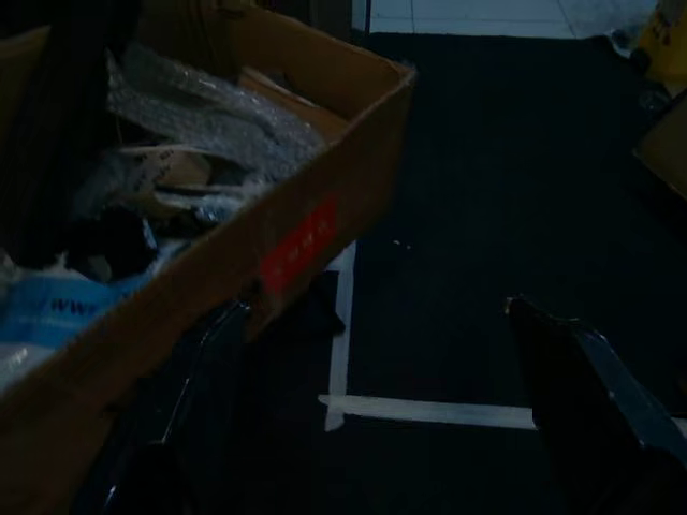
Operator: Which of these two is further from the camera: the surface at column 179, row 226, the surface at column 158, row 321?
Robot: The surface at column 179, row 226
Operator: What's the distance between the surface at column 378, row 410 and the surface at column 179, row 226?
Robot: 54.5 centimeters
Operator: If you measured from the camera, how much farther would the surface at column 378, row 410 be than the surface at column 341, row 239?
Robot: 32.7 centimeters
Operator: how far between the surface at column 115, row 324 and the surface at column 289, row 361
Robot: 60.6 centimeters
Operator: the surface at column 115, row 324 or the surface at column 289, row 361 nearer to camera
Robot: The surface at column 115, row 324
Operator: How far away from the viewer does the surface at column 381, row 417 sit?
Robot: 77.4 centimeters
